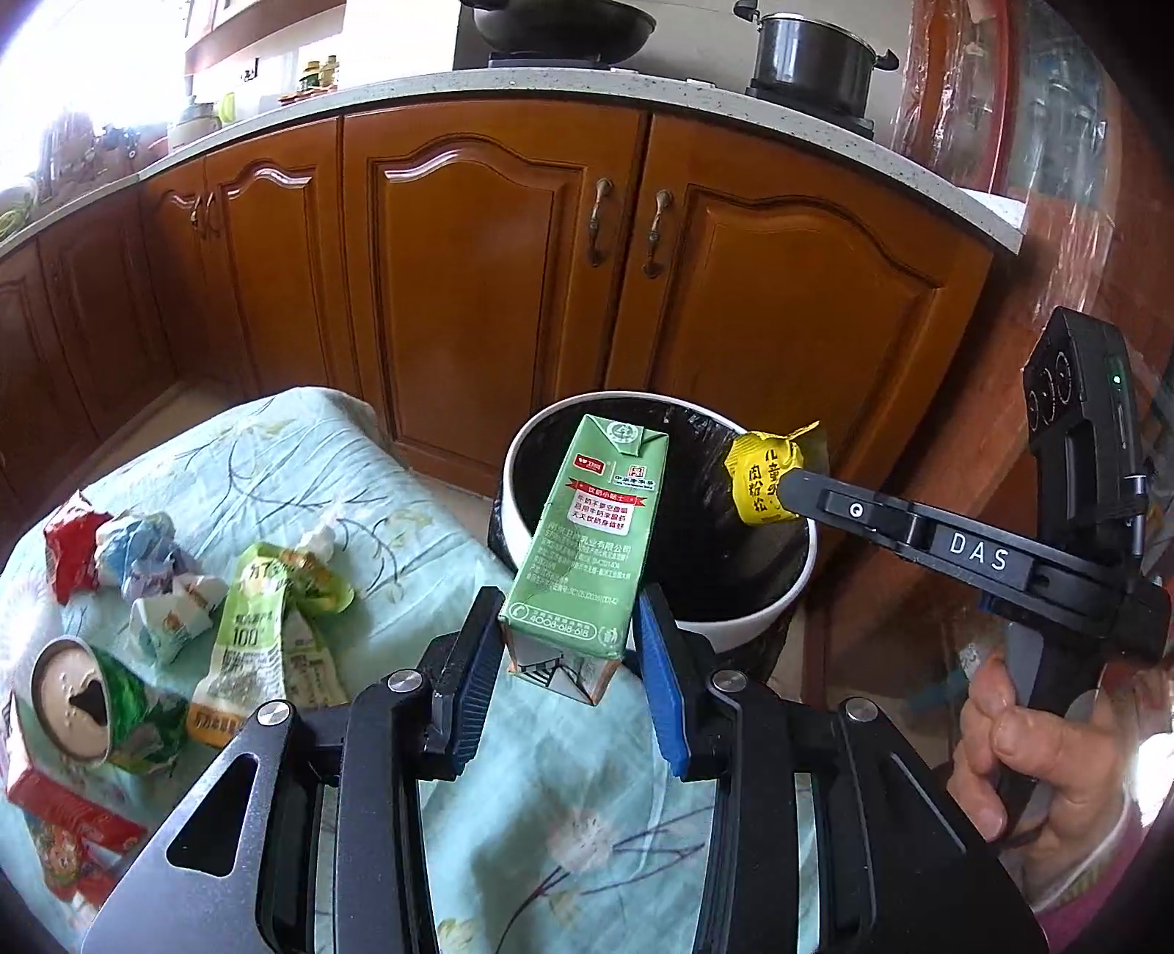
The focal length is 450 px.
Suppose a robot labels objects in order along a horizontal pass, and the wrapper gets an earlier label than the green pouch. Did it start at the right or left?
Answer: right
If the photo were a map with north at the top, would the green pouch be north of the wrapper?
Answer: no
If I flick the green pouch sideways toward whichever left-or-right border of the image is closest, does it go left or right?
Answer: left
